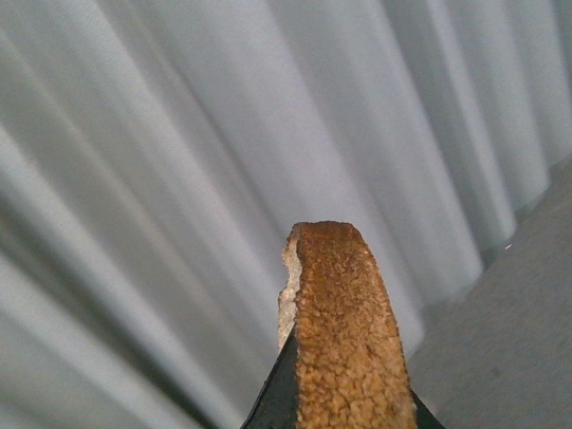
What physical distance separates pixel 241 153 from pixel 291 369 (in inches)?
16.38

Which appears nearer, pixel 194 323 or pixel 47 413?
pixel 47 413

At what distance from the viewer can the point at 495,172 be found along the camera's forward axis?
0.620 m

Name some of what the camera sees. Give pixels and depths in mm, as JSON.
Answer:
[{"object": "bread", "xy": [345, 338], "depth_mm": 73}]

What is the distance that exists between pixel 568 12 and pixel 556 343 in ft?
1.716

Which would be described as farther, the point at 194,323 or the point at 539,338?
the point at 539,338

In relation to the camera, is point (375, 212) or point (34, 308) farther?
point (375, 212)

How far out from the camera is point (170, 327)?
40.4 cm

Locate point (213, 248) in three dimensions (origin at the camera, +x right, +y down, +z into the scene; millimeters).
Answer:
(-77, 36, 442)

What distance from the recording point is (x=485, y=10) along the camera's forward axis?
563 millimetres

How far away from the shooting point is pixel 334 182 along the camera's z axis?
0.474 meters

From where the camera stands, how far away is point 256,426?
6.3 centimetres

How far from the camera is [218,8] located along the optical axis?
40.5 centimetres

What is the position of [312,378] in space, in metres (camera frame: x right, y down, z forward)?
(0.004, 0.027, 0.068)

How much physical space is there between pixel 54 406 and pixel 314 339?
0.368 metres

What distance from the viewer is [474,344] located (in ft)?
1.841

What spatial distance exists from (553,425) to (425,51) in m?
0.446

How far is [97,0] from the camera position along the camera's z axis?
348 mm
